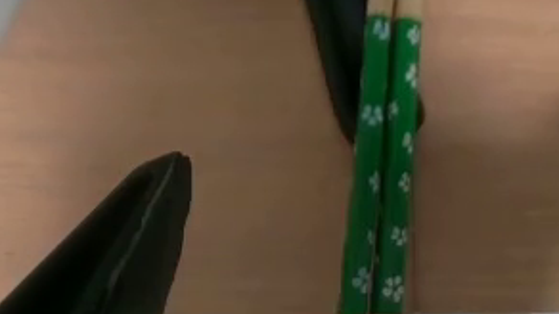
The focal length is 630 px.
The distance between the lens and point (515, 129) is 17.1cm.
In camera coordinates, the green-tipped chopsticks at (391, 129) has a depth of 15.5cm.
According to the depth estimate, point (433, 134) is 17.1cm from the camera.
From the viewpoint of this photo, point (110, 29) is 18.2cm away.
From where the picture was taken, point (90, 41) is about 18.2cm away.
